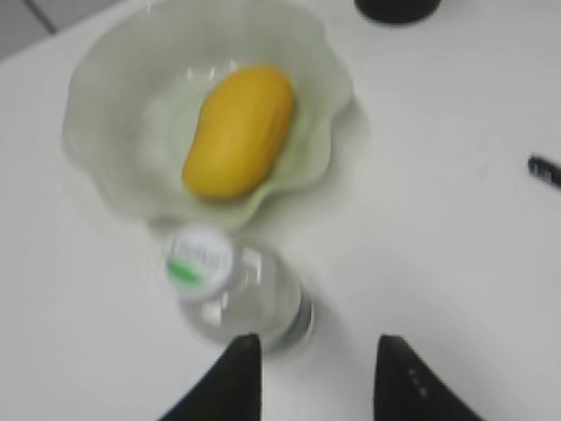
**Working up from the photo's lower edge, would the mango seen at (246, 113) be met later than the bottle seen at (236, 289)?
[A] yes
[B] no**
[A]

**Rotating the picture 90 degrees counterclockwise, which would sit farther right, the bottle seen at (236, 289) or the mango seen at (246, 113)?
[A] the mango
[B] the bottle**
[B]

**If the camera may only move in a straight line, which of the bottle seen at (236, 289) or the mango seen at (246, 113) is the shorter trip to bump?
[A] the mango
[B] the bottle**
[B]

